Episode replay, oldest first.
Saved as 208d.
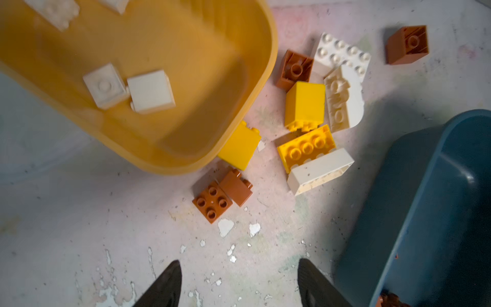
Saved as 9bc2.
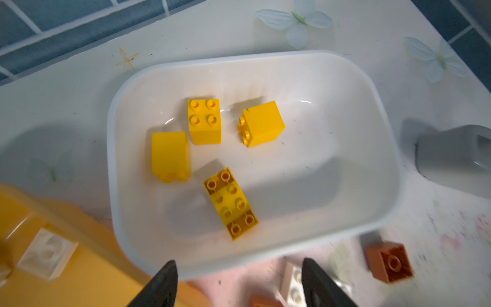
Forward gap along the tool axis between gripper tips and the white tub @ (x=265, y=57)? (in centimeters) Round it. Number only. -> 13
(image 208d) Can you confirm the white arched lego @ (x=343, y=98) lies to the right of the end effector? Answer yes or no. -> yes
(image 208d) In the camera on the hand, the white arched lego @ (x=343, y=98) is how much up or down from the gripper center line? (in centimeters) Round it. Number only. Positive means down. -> -6
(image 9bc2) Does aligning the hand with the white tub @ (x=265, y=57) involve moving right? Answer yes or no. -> yes
